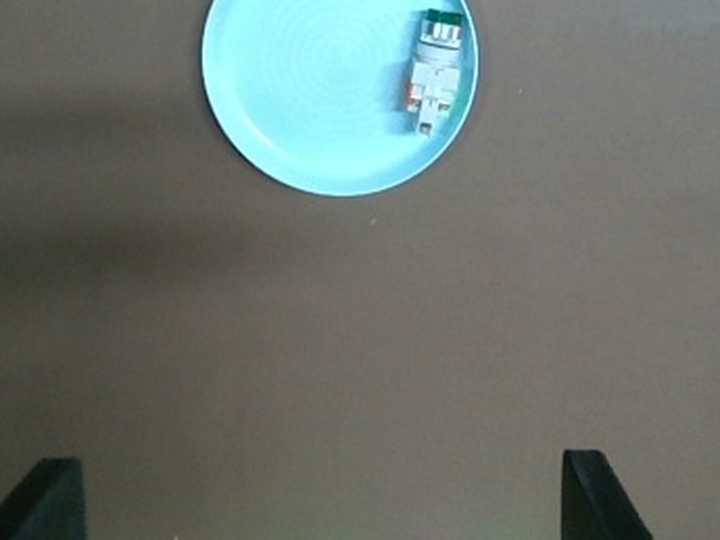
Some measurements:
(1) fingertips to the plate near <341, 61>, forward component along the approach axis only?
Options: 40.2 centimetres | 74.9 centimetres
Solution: 40.2 centimetres
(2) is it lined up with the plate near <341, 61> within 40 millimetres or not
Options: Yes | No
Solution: No
